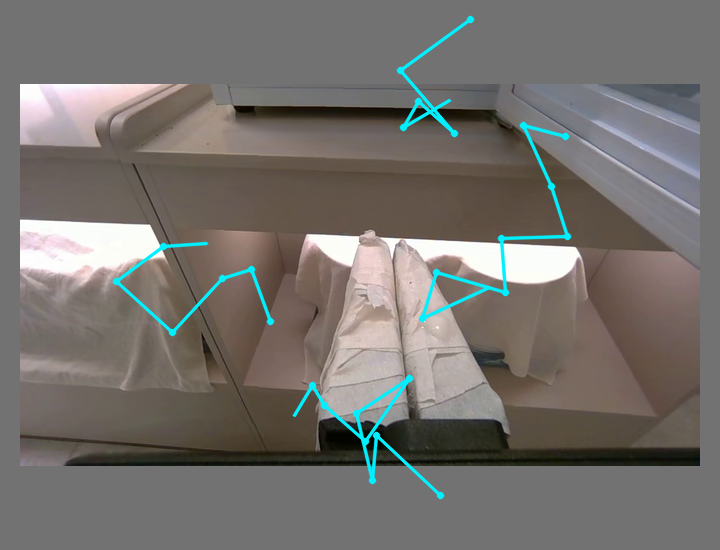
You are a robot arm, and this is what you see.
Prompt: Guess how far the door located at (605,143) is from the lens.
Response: Approx. 23.9 centimeters.

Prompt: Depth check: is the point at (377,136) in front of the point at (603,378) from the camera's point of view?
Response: Yes.

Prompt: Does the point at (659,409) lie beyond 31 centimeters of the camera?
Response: Yes.

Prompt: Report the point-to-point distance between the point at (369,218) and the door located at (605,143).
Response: Approx. 23.9 centimeters.

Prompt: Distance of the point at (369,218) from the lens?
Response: Approx. 41.3 centimeters.

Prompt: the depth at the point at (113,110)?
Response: Approx. 37.4 centimeters.

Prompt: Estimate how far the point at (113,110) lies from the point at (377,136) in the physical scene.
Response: Approx. 29.1 centimeters.

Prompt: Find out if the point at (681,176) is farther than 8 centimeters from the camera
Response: Yes.

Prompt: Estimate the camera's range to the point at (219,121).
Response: Approx. 43.8 centimeters.

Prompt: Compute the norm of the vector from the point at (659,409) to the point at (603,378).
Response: Approx. 9.8 centimeters.

